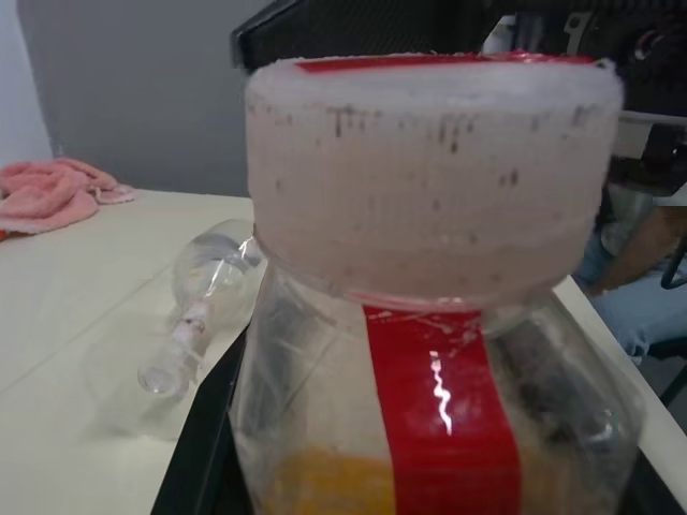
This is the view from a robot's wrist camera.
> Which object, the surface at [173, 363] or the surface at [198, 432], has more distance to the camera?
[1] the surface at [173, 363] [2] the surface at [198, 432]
1
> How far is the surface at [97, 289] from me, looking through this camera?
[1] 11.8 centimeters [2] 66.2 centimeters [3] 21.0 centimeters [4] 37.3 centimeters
4
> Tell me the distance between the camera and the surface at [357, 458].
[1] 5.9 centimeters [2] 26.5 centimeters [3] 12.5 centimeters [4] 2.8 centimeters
1
